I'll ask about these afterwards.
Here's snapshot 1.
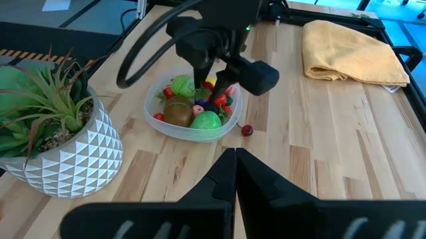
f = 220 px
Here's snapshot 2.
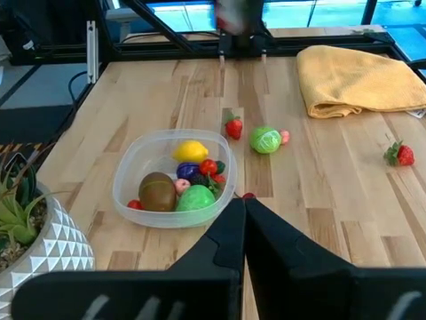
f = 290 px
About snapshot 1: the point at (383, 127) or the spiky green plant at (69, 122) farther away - The point at (383, 127)
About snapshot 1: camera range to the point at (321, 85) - 50.2 centimetres
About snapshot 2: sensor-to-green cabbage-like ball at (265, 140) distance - 46.3 centimetres
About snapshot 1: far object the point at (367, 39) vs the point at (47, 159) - The point at (367, 39)
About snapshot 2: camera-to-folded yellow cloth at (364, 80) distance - 55.5 centimetres
